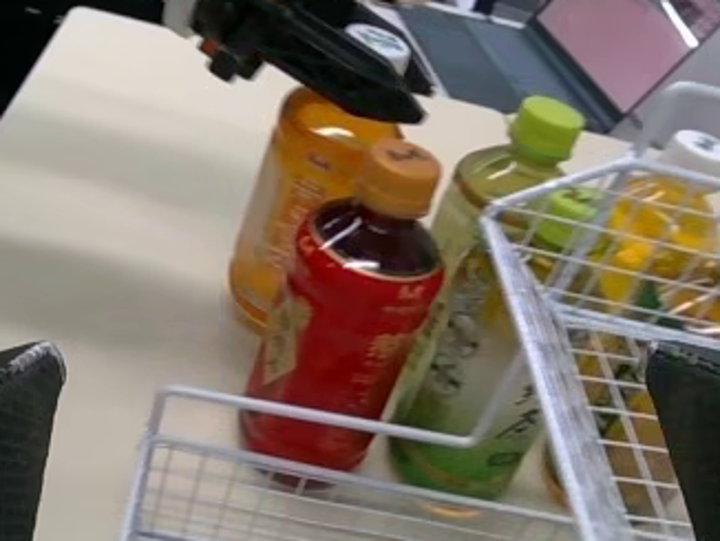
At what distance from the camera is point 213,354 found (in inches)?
17.52

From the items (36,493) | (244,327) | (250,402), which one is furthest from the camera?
(244,327)

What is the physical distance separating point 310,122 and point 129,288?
152mm

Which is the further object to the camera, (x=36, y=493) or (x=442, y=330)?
(x=442, y=330)

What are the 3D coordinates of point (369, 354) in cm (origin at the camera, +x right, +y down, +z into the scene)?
(0.4, 3.3, 34.3)

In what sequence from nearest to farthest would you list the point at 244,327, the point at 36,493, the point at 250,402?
the point at 36,493
the point at 250,402
the point at 244,327

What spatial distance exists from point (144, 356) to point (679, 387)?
1.188 feet

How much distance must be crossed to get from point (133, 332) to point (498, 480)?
19.6cm

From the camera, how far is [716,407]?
92 mm

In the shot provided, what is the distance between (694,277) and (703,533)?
0.284 metres

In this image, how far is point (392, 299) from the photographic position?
32.9cm

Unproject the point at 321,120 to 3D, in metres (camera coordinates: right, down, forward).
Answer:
(-0.018, -0.066, 0.385)

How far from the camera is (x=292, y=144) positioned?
38.8 cm

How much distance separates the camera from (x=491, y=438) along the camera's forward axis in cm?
38.0

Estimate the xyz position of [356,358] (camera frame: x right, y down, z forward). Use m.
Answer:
(-0.002, 0.035, 0.343)

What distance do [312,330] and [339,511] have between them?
99 mm

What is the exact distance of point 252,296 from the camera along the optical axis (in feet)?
1.464

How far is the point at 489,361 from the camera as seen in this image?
0.359m

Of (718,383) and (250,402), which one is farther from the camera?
(250,402)

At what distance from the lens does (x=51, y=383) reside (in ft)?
0.316

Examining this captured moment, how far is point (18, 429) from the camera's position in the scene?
0.084 m

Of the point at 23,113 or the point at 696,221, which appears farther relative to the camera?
the point at 23,113

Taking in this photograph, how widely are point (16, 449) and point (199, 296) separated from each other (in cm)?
39.7
